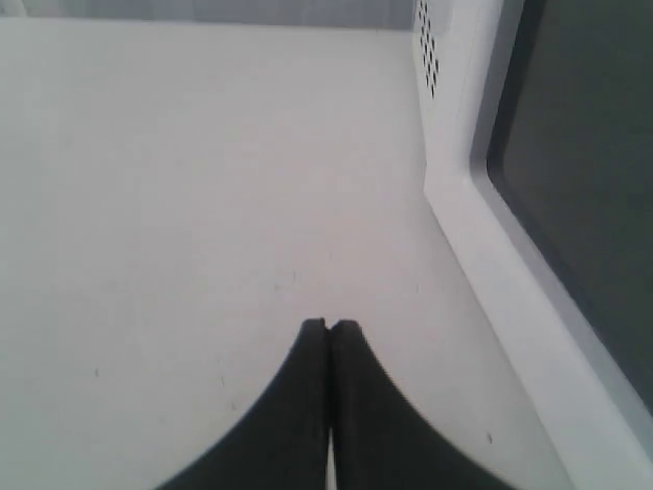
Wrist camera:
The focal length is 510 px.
Q1. Could you check which is nearer to the camera, the point at x=415, y=311 or the point at x=218, y=429? Answer in a sentence.
A1. Of the point at x=415, y=311 and the point at x=218, y=429, nearest the camera position is the point at x=218, y=429.

Q2. Which one is less deep in the scene, the point at x=392, y=259 or the point at x=206, y=75? Answer in a sentence.
A2. Weighing the point at x=392, y=259 against the point at x=206, y=75 for camera distance, the nearer is the point at x=392, y=259.

Q3. Which is closer to the camera if you compare the point at x=352, y=375 and the point at x=252, y=475? Answer in a sentence.
A3. Checking the point at x=352, y=375 against the point at x=252, y=475, the one with less depth is the point at x=252, y=475.

Q4. The point at x=110, y=398 — depth (centimetres)? Answer in a sentence.
A4. The distance between the lens and the point at x=110, y=398 is 26.1cm.

Q5. Distance from the point at x=218, y=429 to the point at x=252, y=475 (centimetres)? Answer in a sentence.
A5. Measured in 3D, the distance from the point at x=252, y=475 to the point at x=218, y=429 is 20.1cm.

